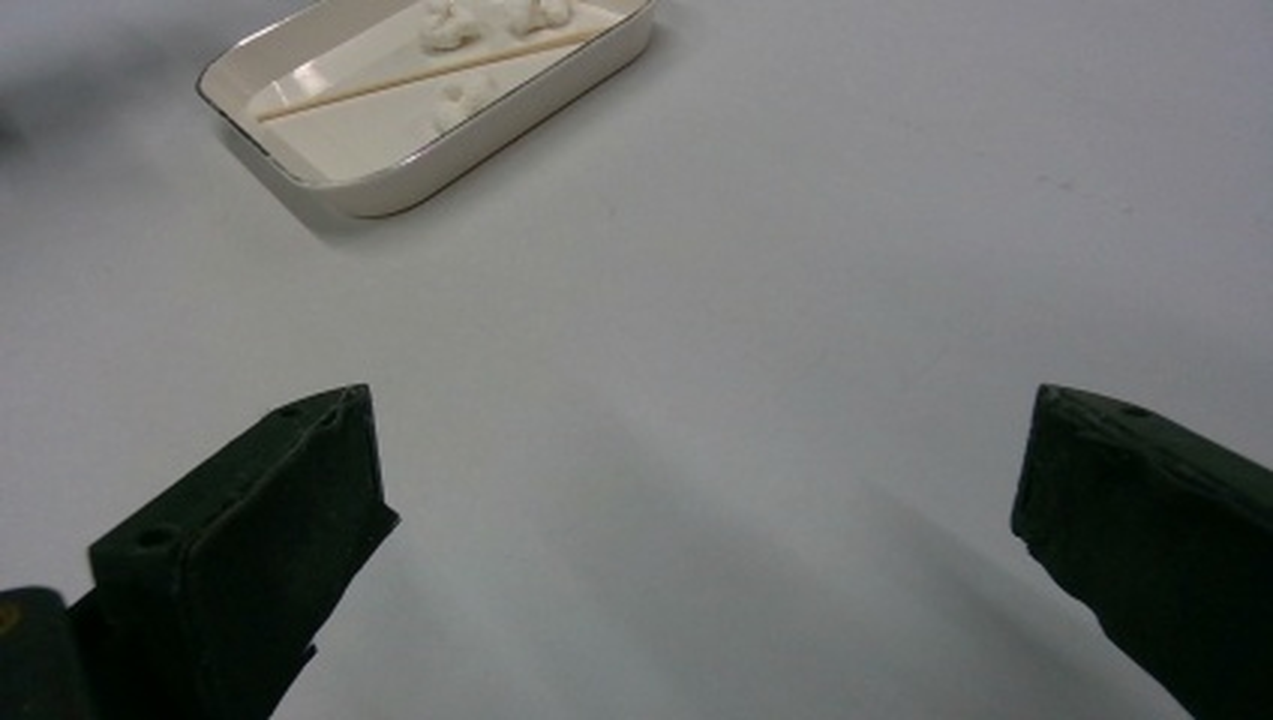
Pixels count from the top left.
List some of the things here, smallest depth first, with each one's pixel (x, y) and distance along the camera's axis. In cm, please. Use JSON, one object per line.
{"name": "white cotton ball", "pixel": [460, 100], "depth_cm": 21.9}
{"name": "white metal tray", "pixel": [364, 106], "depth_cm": 25.3}

